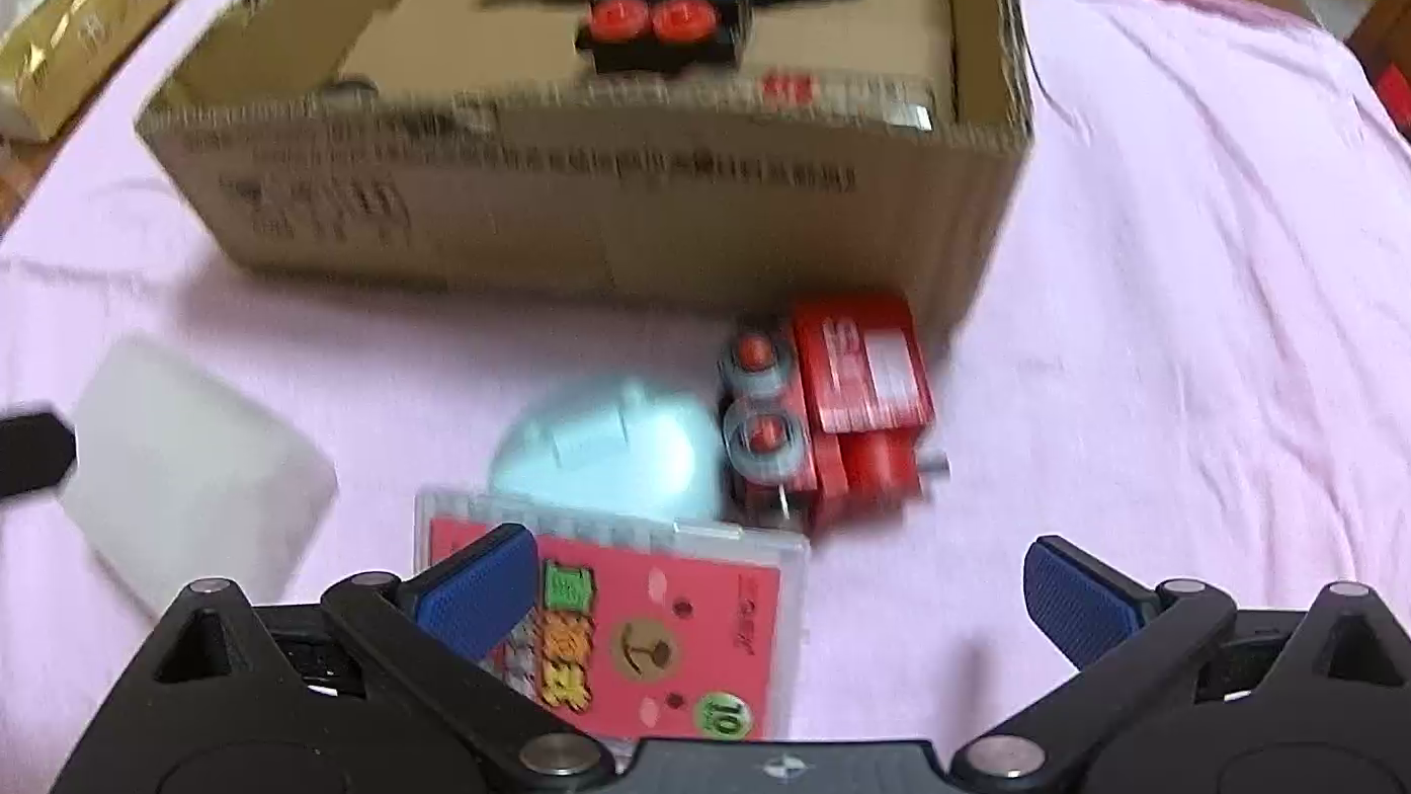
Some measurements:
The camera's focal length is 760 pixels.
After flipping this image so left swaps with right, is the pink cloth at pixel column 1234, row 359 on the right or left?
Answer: Left
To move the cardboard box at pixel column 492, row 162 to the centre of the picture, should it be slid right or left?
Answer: Right
